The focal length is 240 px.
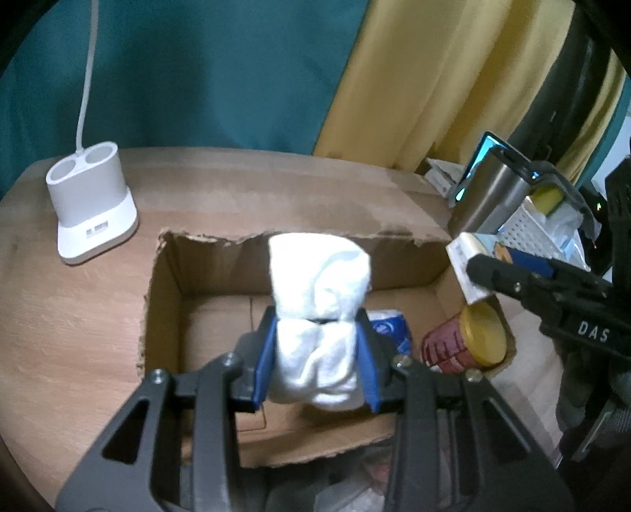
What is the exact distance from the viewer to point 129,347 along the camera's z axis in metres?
0.13

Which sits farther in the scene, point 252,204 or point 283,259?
point 252,204

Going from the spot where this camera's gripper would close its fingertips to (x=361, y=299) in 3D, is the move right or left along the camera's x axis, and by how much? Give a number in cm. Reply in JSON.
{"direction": "right", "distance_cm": 2.1}

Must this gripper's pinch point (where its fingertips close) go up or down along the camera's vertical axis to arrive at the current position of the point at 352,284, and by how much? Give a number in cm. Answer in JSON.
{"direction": "up", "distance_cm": 2.2}

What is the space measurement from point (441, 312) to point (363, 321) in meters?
0.17

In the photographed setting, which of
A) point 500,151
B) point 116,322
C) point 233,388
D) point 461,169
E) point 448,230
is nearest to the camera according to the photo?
point 233,388

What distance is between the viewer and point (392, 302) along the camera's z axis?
21.9cm

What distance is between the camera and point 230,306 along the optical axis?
0.17 meters

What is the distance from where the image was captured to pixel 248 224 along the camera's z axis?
0.813ft

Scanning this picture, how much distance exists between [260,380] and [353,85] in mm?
372

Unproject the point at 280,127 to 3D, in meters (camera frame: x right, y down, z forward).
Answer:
(-0.054, -0.200, 0.339)

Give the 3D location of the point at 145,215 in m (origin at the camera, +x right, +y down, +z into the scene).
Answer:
(-0.184, -0.043, 0.213)

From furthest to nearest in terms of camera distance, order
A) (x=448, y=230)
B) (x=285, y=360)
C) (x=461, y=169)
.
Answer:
(x=461, y=169), (x=448, y=230), (x=285, y=360)

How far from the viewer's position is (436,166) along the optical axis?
17.46 inches

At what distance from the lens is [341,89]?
0.972 feet

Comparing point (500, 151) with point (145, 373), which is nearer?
point (145, 373)

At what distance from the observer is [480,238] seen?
0.14 metres

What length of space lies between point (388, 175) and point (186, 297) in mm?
394

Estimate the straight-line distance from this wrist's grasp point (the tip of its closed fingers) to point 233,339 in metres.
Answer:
0.07

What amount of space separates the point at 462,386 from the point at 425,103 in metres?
0.41

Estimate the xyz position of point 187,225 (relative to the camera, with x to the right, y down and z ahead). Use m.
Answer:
(-0.131, -0.030, 0.222)

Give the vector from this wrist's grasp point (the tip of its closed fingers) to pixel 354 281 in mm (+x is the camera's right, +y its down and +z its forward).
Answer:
(18, -23, -26)

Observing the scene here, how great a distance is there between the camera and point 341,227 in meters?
0.28

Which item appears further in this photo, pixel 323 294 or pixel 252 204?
pixel 252 204

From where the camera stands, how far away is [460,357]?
0.472ft

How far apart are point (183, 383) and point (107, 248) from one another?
19.2 centimetres

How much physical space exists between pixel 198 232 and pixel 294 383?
0.603 ft
